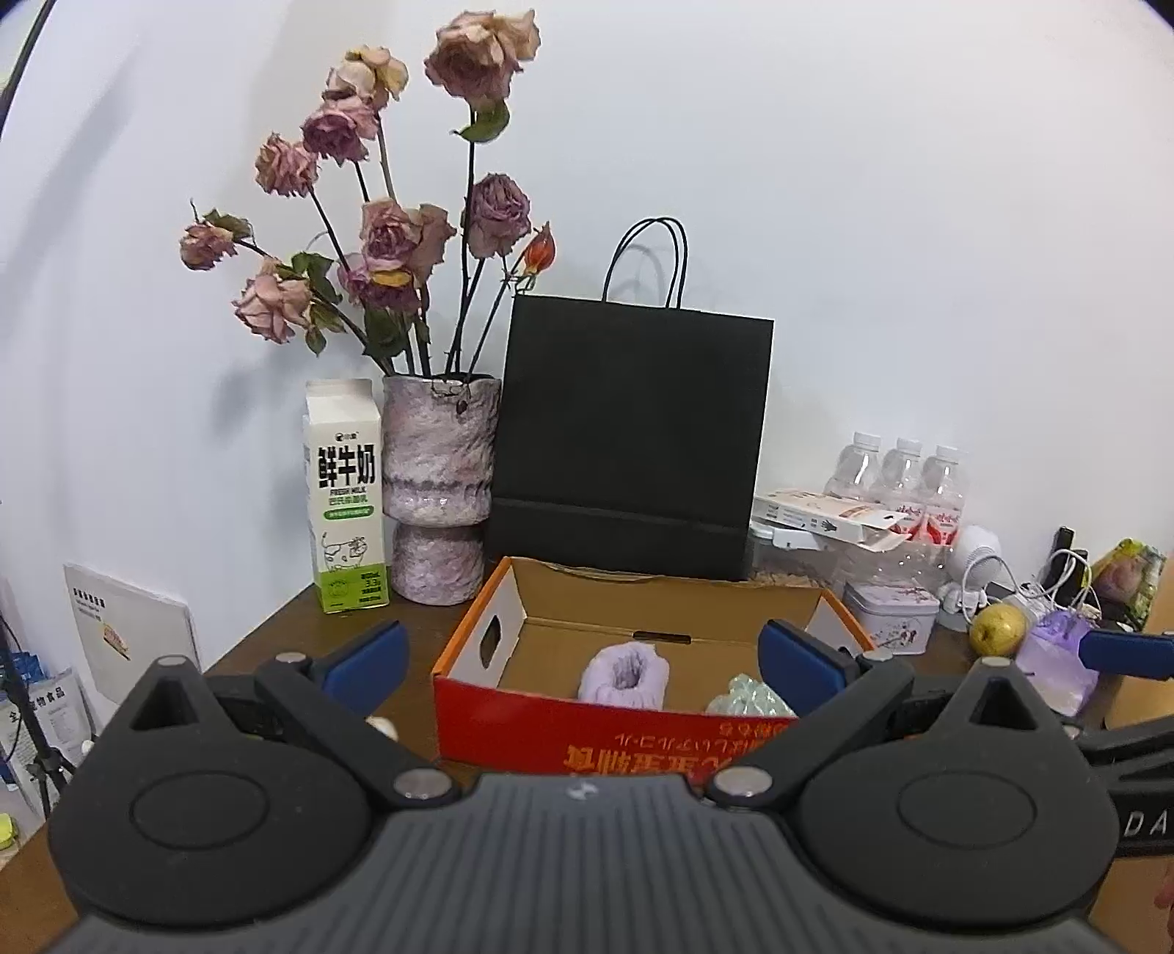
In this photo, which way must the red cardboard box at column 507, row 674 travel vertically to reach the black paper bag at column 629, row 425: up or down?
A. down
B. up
B. up
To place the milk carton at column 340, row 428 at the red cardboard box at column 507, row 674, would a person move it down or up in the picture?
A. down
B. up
A. down
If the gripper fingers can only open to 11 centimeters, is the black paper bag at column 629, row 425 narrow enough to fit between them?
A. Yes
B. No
B. No
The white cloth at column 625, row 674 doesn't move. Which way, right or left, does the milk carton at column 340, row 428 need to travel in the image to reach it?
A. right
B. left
A. right
